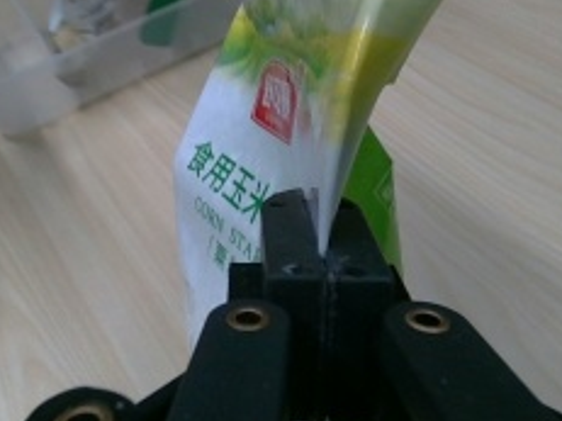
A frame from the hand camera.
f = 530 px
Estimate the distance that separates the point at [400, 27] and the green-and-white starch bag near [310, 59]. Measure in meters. approximately 0.024 m
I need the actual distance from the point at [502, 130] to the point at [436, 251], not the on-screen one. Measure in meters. approximately 0.103 m
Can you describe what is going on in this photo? A black gripper is pinching a bag with green Chinese lettering over a light wooden surface. A translucent plastic container with a few items in it sits in the upper left corner.
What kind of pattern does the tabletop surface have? A light wood grain
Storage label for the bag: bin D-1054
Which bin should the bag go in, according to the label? Bin D-1054
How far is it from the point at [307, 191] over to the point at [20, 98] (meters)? approximately 0.294 m
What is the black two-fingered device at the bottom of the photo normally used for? Gripping and picking up objects
